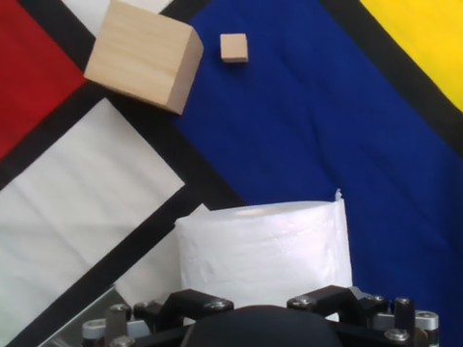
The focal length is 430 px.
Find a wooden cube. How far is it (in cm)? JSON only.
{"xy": [143, 55], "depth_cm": 30.4}
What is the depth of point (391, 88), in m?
0.36
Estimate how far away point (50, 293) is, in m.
0.36
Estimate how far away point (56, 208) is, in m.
0.36
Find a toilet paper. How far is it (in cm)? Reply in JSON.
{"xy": [264, 253], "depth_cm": 21.4}
